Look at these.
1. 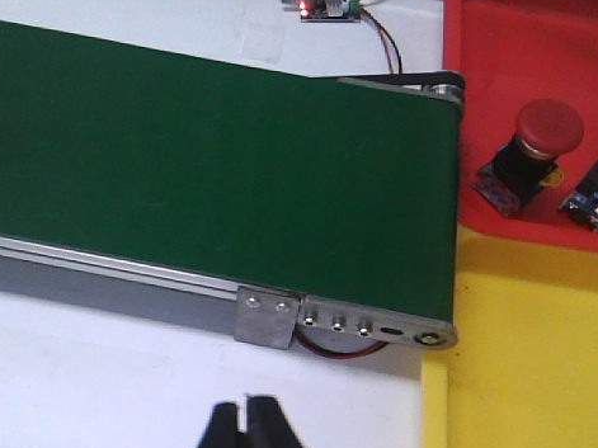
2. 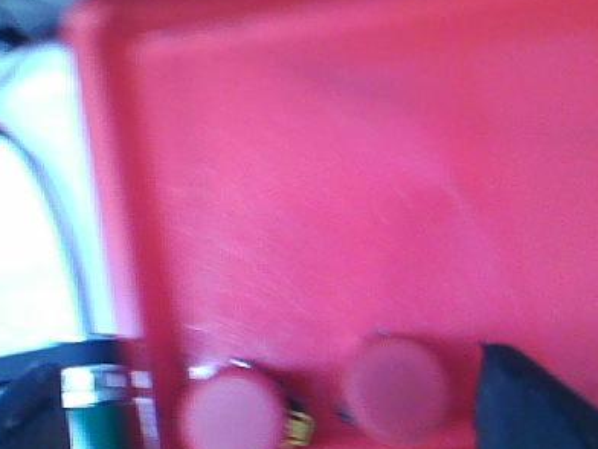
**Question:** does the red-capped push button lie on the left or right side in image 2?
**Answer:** Right

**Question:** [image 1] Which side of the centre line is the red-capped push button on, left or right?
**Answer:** Right

